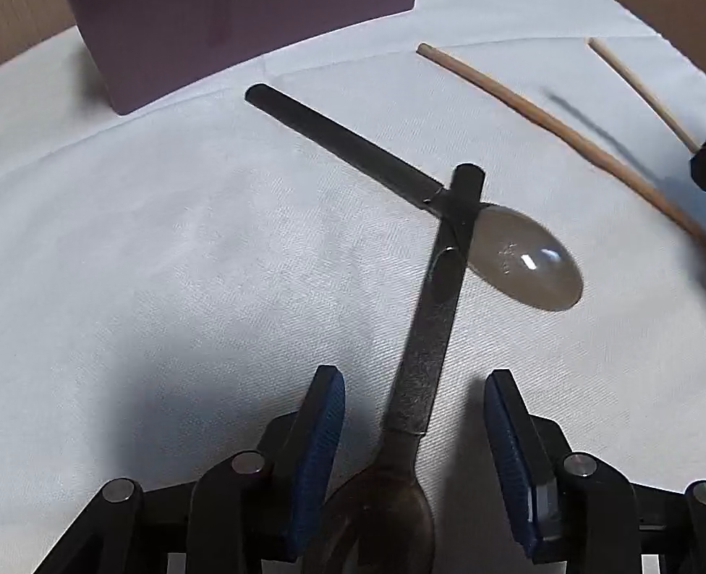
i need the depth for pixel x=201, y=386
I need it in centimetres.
13.1cm
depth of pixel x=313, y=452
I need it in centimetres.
8.6cm
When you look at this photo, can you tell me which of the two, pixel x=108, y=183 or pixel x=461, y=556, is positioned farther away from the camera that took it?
pixel x=108, y=183
